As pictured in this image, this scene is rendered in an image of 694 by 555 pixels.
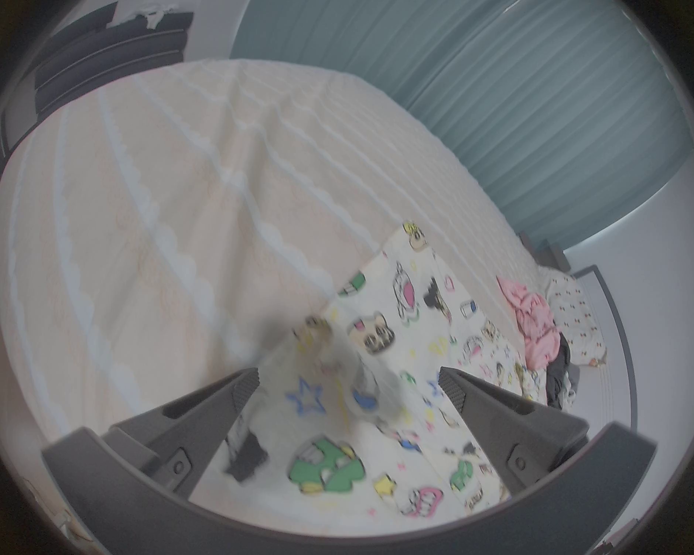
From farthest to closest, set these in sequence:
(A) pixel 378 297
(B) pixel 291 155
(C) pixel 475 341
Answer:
(C) pixel 475 341, (B) pixel 291 155, (A) pixel 378 297

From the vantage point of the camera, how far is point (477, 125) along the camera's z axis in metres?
0.840

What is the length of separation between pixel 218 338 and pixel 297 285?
0.223 ft

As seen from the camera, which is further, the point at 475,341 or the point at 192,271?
the point at 475,341

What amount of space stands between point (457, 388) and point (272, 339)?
11.2 centimetres

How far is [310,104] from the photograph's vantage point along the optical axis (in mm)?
294

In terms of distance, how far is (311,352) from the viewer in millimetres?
122

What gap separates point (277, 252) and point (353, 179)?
160 millimetres

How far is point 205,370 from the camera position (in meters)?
0.090

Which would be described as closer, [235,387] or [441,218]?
[235,387]

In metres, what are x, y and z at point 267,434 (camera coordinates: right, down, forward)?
(-0.043, 0.085, 0.081)

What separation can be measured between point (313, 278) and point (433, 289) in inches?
5.88

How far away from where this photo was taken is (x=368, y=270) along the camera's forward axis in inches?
7.32

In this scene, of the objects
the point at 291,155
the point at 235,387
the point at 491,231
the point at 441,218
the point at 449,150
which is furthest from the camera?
the point at 449,150

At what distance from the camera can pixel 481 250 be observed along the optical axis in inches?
16.12

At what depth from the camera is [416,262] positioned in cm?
22.5

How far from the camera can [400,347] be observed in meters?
0.166

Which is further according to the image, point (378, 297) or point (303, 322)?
point (378, 297)

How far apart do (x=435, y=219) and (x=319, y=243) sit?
25.0cm

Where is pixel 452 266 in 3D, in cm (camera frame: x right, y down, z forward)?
(17.1, -1.8, 28.6)

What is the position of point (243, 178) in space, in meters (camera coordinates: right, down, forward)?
(-0.095, -0.090, 0.150)

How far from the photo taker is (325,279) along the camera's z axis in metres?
0.161

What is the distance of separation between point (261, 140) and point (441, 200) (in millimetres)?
376
